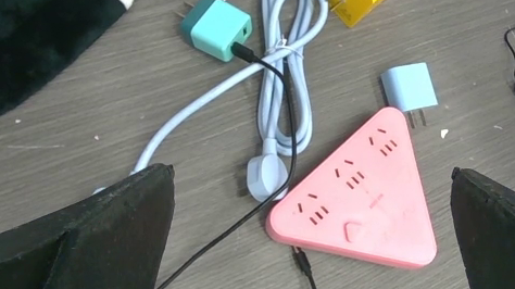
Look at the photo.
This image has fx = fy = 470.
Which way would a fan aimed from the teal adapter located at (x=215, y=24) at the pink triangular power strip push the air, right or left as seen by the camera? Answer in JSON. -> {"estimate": "right"}
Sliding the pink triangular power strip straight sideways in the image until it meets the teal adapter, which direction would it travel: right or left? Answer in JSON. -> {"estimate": "left"}
